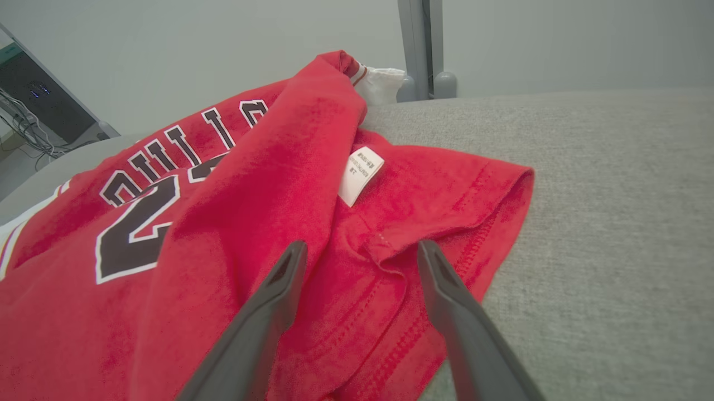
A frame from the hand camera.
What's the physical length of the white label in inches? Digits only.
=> 1.2
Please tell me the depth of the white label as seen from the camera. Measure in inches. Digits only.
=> 5.6
